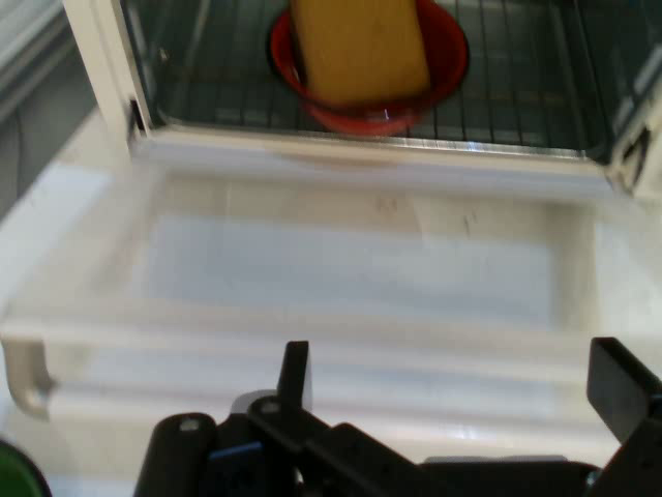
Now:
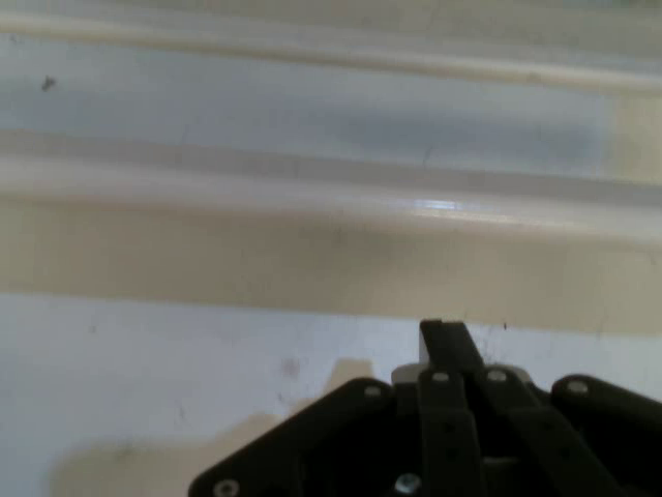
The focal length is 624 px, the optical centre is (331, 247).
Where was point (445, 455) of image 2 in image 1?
on the gripper
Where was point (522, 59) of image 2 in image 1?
[493, 322]
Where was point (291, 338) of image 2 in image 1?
out of view
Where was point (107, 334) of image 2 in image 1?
out of view
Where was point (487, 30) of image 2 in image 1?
[468, 302]
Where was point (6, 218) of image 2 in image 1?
[148, 438]
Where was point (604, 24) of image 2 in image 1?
[548, 297]
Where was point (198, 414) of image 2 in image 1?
out of view
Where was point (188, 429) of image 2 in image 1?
out of view
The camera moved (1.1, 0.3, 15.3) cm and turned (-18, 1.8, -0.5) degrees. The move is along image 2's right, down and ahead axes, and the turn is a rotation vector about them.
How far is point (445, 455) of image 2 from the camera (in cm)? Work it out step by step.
Match in image 1: it moves with the camera, so can't triangulate
Depth ≈ 10.1 cm
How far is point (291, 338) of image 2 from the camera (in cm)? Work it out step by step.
Match in image 1: out of view, so can't triangulate
Depth ≈ 28.2 cm
